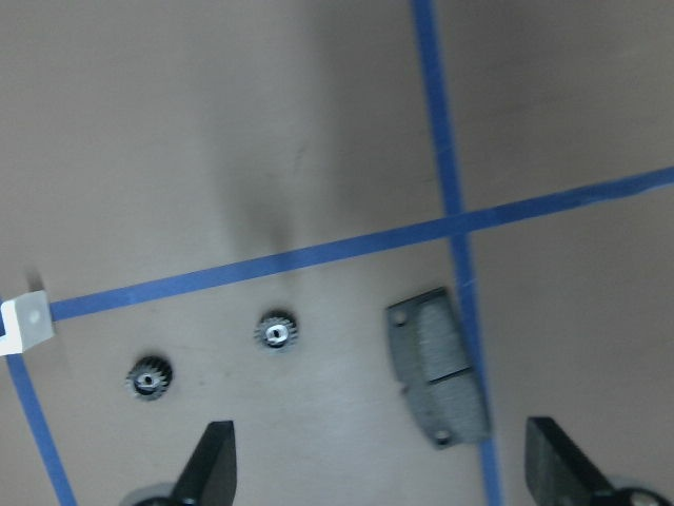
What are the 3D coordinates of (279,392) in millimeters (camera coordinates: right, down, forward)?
(-33, 75, 268)

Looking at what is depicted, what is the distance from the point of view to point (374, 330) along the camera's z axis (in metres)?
0.261

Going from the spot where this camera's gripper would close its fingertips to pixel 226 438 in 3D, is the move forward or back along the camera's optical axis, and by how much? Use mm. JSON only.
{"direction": "back", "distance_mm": 25}

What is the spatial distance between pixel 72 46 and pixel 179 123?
2.33 inches

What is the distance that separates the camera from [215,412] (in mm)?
269

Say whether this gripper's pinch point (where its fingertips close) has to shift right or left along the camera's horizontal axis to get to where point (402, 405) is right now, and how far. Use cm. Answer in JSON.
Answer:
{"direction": "right", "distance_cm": 2.2}

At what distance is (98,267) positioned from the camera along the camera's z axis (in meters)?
0.250

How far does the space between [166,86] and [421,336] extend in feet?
0.577

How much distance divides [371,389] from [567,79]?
18.6 cm

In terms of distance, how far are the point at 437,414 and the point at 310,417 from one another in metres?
0.070

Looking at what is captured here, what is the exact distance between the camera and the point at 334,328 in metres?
0.260

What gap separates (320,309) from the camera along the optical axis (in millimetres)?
258

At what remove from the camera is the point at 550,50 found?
23.2cm

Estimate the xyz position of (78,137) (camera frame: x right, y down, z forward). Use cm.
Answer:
(-12.7, -5.7, 23.7)

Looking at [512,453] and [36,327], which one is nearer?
[36,327]

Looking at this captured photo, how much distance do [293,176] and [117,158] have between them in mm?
86

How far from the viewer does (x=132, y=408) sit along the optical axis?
26.8 cm

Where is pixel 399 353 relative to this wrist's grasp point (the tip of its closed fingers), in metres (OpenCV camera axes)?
(0.019, -0.005, 0.099)

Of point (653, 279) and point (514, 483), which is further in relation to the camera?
point (514, 483)

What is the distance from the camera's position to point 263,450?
0.275 metres

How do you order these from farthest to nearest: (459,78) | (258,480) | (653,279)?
(258,480)
(653,279)
(459,78)

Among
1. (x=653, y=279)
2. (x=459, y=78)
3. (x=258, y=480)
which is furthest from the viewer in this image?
(x=258, y=480)

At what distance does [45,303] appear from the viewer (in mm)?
251

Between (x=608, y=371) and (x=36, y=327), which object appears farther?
(x=608, y=371)

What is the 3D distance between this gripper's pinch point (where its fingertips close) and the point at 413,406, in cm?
11.2

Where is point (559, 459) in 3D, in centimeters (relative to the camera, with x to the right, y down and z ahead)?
(5.5, 5.1, 12.2)

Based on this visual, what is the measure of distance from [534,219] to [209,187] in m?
0.166
